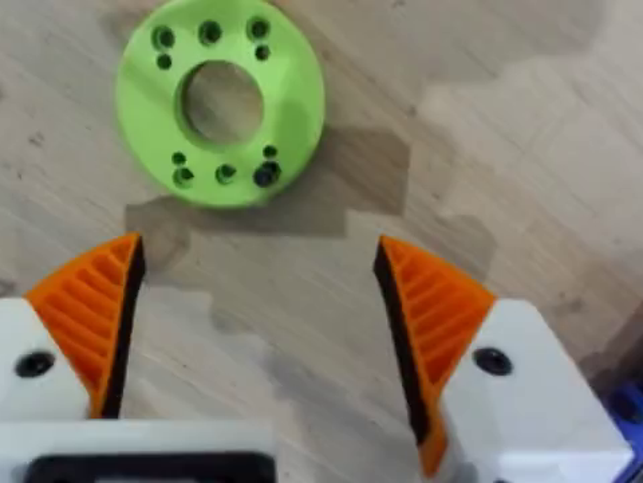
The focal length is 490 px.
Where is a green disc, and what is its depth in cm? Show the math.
Position in the image: (197, 32)
Opposite edges: (117, 103), (324, 103)
Apparent size = 324 - 117 = 207 px
True size ~ 8.7 cm
Distance = focal length * true size / apparent size = 490 * 8.7 / 207 = 20.6 cm
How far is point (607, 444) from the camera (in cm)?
9.5
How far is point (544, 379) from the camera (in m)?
0.109
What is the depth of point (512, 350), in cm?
11.6
